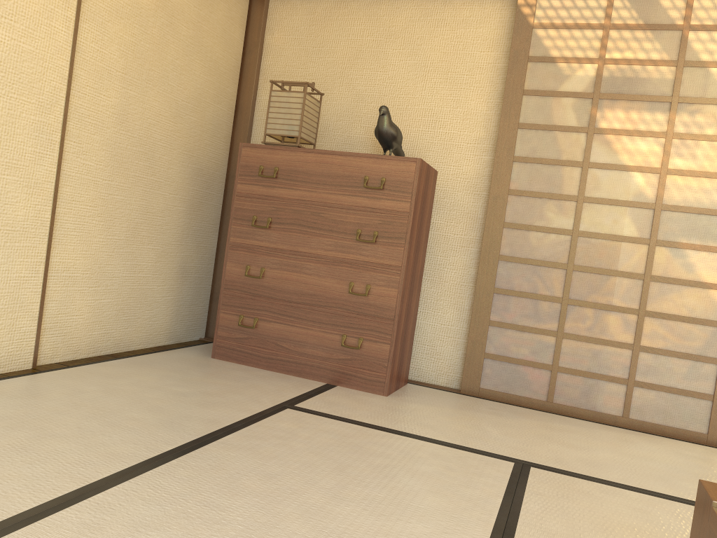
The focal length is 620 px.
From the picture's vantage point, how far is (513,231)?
337 cm

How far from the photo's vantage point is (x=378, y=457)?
2.15m

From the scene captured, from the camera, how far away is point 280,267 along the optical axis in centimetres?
329

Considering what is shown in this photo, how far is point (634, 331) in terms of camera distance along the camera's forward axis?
3163 millimetres

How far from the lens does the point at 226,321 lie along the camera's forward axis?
339 cm

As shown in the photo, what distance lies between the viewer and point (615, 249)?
3199 mm

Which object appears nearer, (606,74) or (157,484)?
(157,484)

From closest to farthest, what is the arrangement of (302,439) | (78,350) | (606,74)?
(302,439) → (78,350) → (606,74)

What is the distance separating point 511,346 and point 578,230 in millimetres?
711

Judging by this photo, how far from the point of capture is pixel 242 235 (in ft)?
11.0

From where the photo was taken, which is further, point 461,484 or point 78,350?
point 78,350

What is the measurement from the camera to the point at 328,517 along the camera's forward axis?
1.63 meters

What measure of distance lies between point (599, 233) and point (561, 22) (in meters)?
1.14

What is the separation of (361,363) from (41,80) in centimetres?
191

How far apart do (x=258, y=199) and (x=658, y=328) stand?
216 cm

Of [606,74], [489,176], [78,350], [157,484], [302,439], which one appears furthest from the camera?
[489,176]

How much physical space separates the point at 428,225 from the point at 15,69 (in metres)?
2.04

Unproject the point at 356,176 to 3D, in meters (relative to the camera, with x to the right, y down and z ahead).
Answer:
(-0.01, -0.47, 3.15)

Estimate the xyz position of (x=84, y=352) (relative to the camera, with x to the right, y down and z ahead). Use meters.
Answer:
(-1.34, 0.41, 3.04)

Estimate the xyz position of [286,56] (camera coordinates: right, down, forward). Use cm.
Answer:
(-46, -135, 395)

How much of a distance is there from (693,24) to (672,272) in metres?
1.24

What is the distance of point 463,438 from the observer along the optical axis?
2534 mm
